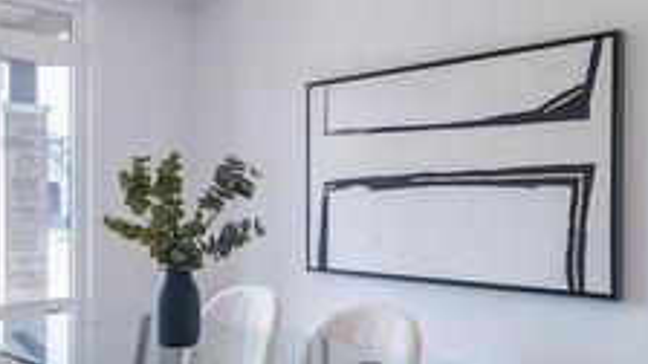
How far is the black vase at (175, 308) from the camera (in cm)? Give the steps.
Edges: (178, 267), (178, 349)
Real size ≈ 27.0 cm
Size in the image = 349 − 267 = 82 px
Focal length ≈ 700 px
Depth = focal length × real size / size in the image = 700 × 27.0 / 82 = 230.5 cm
